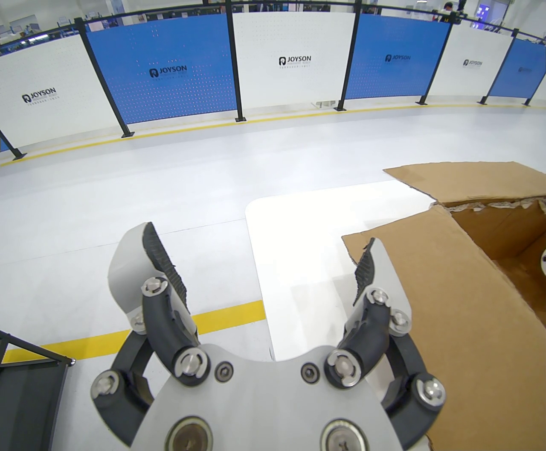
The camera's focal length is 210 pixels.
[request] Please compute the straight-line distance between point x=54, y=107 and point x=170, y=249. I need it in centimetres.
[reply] Around 243 centimetres.
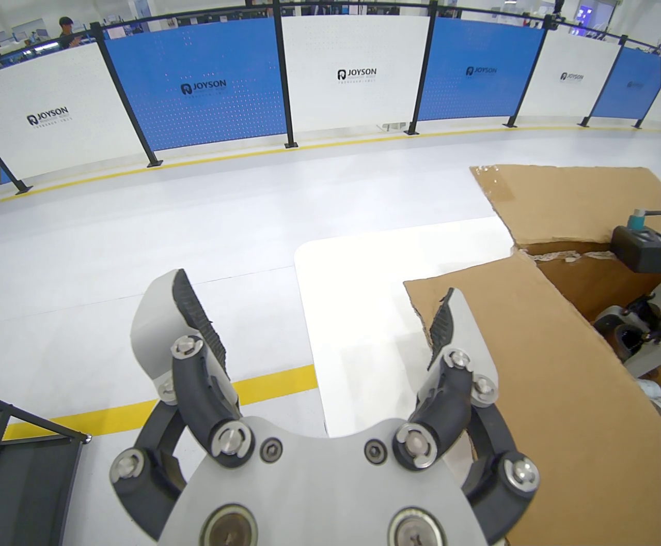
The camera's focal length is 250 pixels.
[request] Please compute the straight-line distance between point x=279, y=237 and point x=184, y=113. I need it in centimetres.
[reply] Around 174 centimetres.
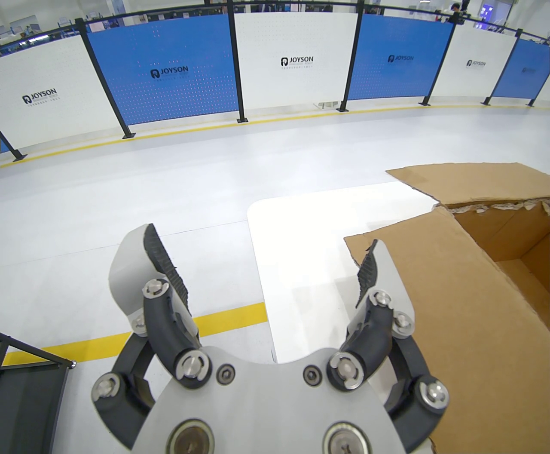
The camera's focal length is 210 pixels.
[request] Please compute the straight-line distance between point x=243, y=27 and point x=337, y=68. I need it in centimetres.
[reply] Around 121 centimetres.
